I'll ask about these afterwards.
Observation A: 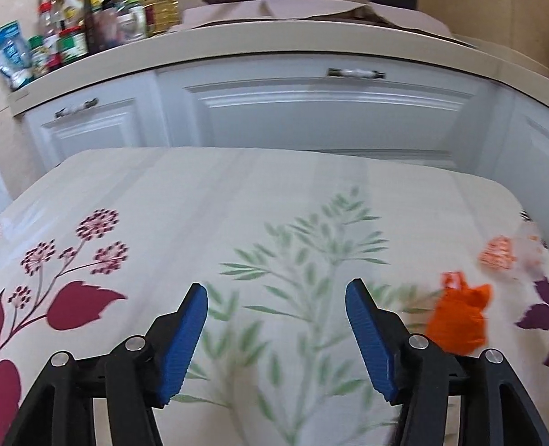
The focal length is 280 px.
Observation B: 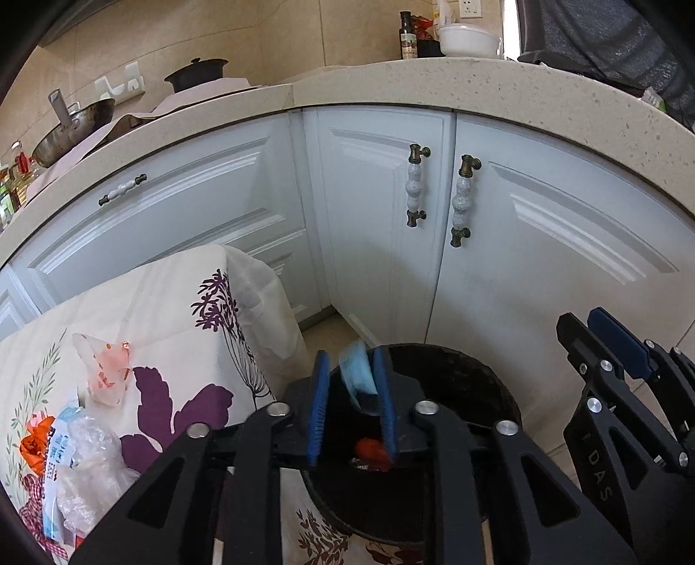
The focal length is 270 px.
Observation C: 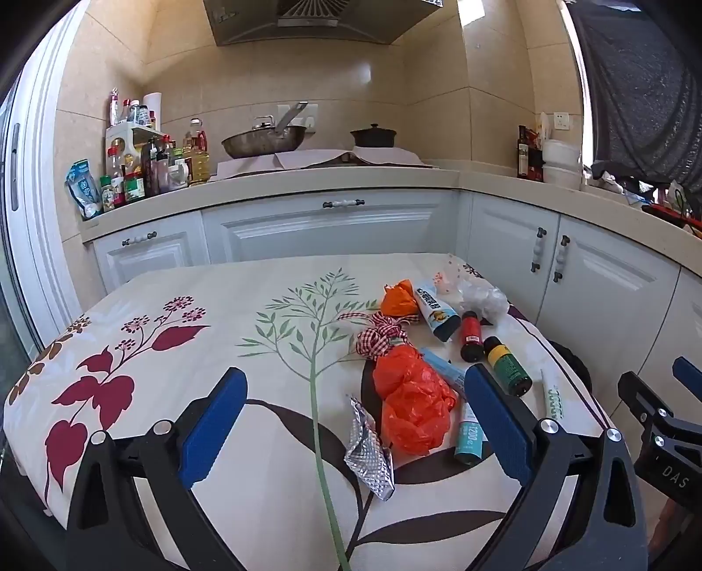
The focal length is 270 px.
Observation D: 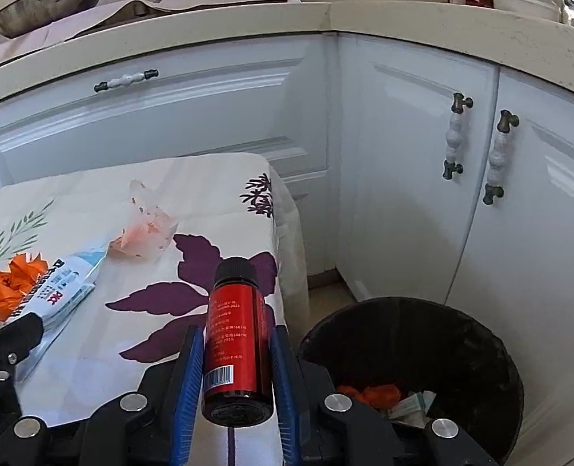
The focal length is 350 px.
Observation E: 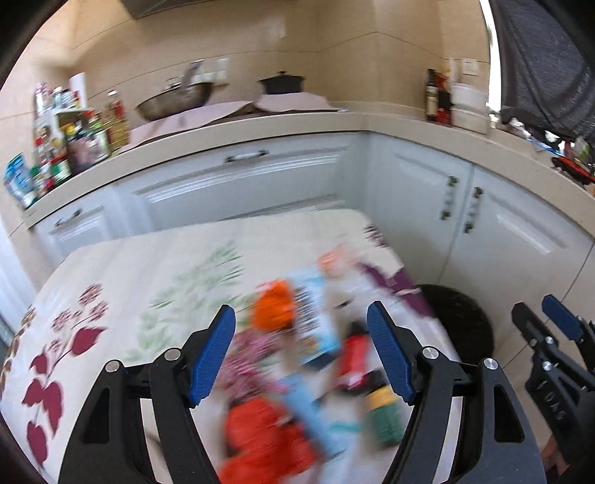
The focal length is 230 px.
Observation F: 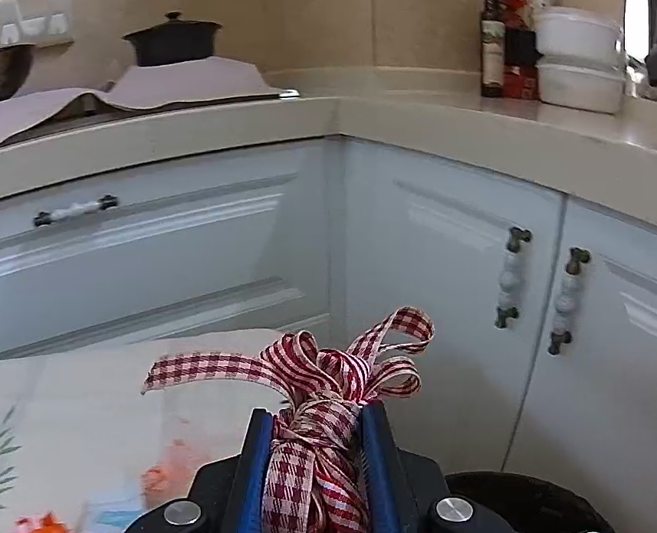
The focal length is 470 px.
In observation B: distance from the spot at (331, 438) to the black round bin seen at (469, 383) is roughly 21.6 cm
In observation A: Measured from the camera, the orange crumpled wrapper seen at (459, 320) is 12.7 cm away.
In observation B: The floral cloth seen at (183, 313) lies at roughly 18.5 cm from the camera.
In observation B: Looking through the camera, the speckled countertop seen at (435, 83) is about 20.9 cm away.
